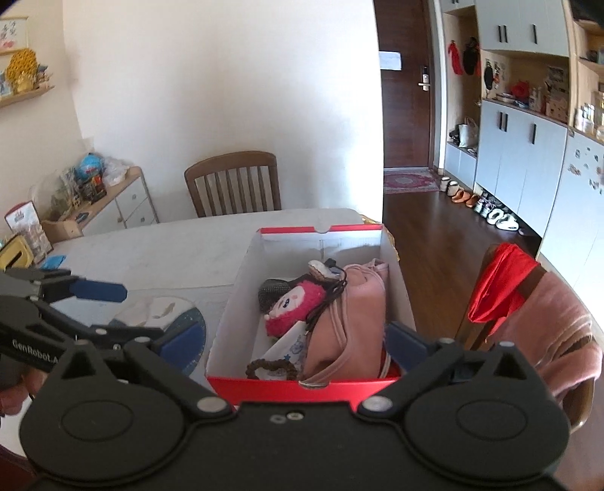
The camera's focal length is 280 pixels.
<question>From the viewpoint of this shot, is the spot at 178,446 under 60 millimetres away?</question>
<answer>Yes.</answer>
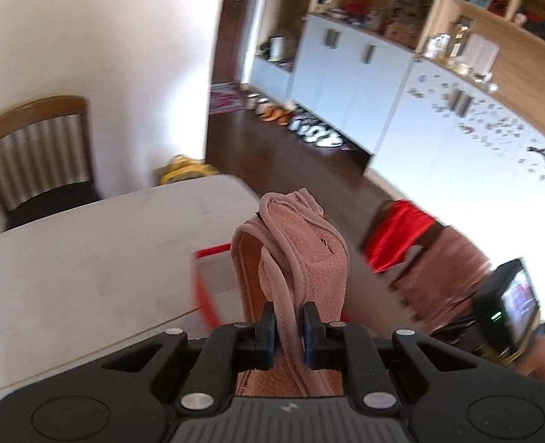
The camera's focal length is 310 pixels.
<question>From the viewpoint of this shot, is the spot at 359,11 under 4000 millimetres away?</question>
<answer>Yes.</answer>
